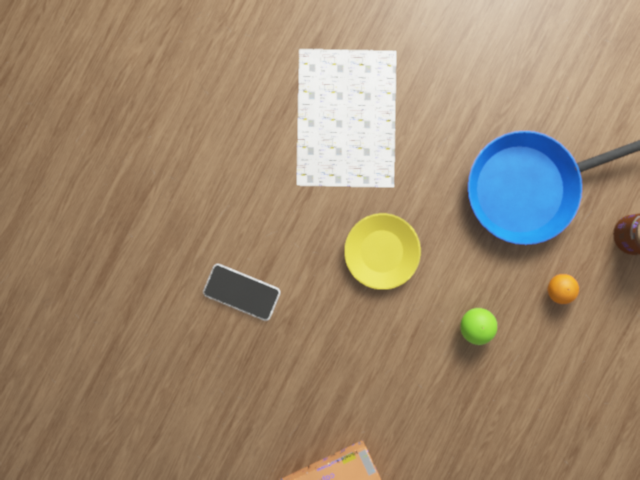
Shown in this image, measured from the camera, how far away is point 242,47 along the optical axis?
5.438 ft

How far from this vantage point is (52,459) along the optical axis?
162.6 centimetres

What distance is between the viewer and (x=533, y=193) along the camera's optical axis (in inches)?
64.73

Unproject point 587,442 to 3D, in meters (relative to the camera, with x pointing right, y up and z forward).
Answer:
(0.573, -0.434, 1.630)

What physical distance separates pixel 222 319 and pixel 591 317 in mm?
795

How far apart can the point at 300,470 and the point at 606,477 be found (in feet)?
2.148

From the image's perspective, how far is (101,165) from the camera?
1.648m

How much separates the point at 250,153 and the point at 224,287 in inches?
11.61

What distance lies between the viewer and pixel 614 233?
163.3 centimetres

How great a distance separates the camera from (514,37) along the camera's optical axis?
166.0cm

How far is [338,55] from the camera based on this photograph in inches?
65.25

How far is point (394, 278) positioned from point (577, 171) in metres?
0.447

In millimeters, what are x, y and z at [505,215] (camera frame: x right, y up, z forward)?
(400, 53, 1642)

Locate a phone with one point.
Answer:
(241,292)

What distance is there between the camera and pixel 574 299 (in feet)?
5.245
